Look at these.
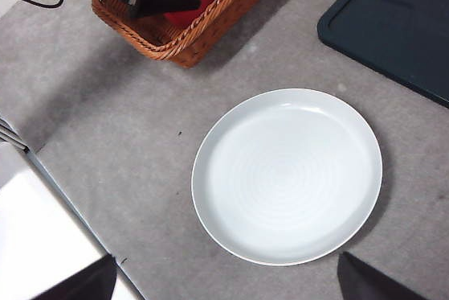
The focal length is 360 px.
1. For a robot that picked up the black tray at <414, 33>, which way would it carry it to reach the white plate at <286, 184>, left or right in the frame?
left
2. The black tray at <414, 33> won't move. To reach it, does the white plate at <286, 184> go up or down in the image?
up
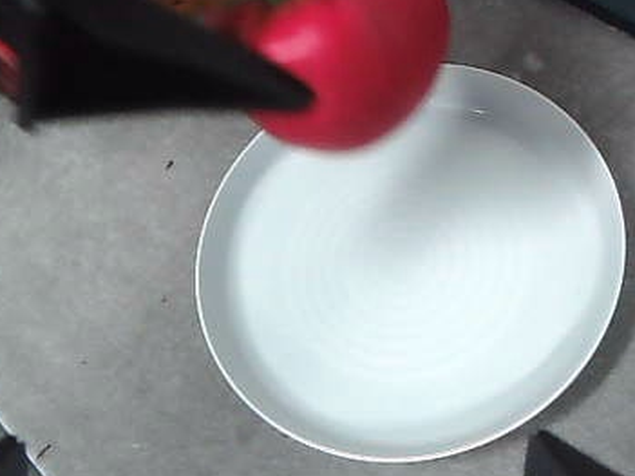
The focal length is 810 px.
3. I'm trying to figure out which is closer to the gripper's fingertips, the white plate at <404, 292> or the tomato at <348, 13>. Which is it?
tomato
